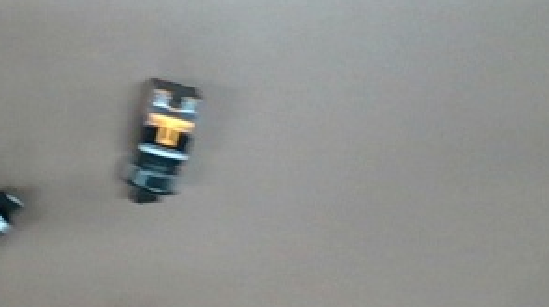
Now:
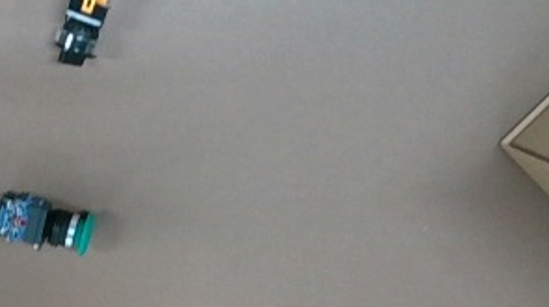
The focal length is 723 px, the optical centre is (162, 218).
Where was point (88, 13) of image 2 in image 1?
[165, 145]
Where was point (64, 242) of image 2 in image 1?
out of view
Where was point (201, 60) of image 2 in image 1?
[301, 176]
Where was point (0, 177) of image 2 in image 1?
out of view
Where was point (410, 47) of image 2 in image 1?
[548, 133]
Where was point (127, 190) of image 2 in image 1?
out of view
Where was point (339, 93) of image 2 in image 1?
[466, 195]
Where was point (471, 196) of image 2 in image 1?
out of view
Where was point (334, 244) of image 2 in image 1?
out of view
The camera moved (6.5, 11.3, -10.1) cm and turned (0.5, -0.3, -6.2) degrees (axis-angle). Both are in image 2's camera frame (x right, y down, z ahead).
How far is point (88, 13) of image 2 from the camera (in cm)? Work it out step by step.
Same point in image 1: (165, 145)
Lens distortion: small
Without the rotation = (165, 145) rotated by (-0.5, 0.3, 6.2) degrees = (176, 152)
Parallax in y = 152 - 13 = 139 px
Pixels from centre = 152 - 218 = -66 px
Depth = (focal length * move down - pixels from centre * move ahead) / parallax = (723 * 11.3 - (-66) * (-10.1)) / 139 = (8169.9 - 666.6) / 139 = 7503.3 / 139 = 54.0 cm
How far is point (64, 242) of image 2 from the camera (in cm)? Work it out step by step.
Same point in image 1: out of view, so can't triangulate
Depth: about 59.9 cm
